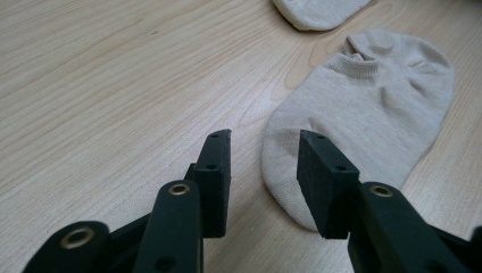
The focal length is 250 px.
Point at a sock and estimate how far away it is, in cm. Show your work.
Pixel: (371, 99)
Edges: (307, 78), (407, 174)
Apparent size = √((407 - 307)² + (174 - 78)²) = 139 px
Actual size ≈ 8.6 cm
Distance from the camera = focal length × actual size / apparent size = 250 × 8.6 / 139 = 15.5 cm
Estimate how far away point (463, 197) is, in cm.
13.7
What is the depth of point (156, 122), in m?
0.149
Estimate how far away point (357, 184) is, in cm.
7.1
